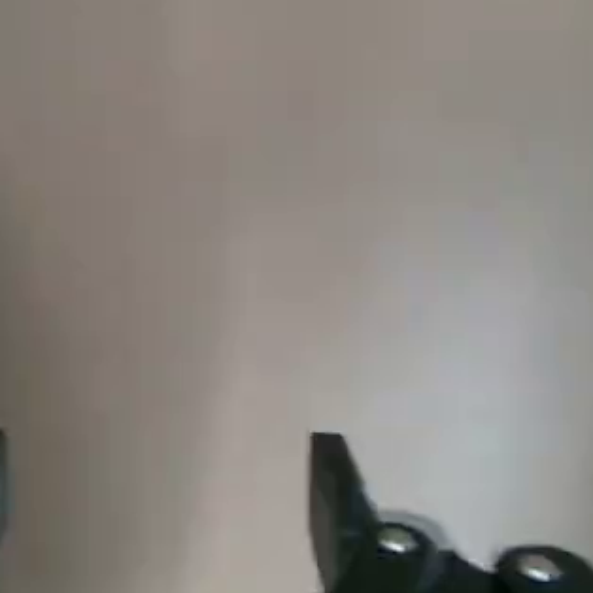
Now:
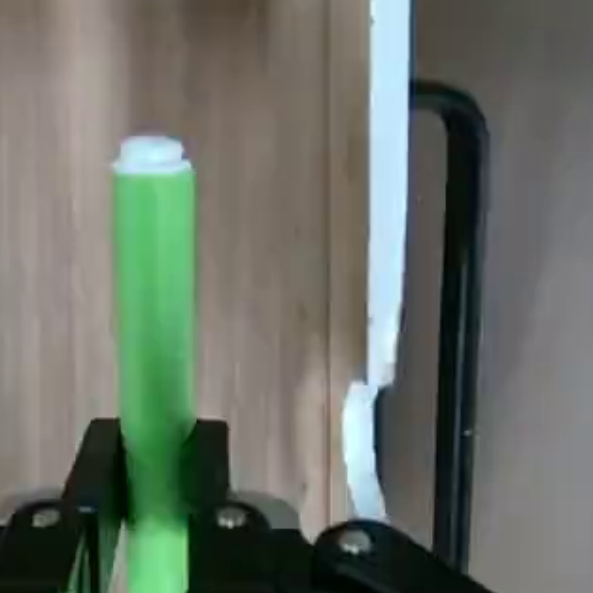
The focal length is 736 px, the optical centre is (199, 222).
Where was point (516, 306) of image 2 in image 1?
[146, 415]
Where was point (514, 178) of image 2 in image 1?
[132, 271]
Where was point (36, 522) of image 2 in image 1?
on the gripper
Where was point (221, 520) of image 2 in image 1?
on the gripper
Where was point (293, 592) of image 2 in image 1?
on the gripper
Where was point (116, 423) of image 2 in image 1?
on the gripper
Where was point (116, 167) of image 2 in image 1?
out of view
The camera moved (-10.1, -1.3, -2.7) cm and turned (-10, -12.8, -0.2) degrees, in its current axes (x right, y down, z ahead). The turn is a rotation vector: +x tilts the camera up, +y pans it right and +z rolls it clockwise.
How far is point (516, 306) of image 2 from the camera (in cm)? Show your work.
Match in image 1: (146, 415)
Lens distortion: small
Corrected for the turn = (146, 415) rotated by (10, 12.8, 0.2) degrees = (310, 283)
Parallax in x = 310 - 516 = -206 px
Pixels from centre = 310 - 199 = 111 px
Depth = (focal length × move right - pixels from centre × move ahead) / parallax = (736 × (-10.1) - 111 × (-2.7)) / (-206) = (-7433.6 - (-299.7)) / (-206) = -7133.9 / (-206) = 34.6 cm
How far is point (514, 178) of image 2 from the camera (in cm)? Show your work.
Match in image 1: (132, 271)
Lens distortion: small
Corrected for the turn = (132, 271) rotated by (10, 12.8, 0.2) degrees = (298, 142)
Parallax in x = 298 - 514 = -216 px
Pixels from centre = 298 - 199 = 99 px
Depth = (focal length × move right - pixels from centre × move ahead) / parallax = (736 × (-10.1) - 99 × (-2.7)) / (-216) = (-7433.6 - (-267.3)) / (-216) = -7166.3 / (-216) = 33.2 cm
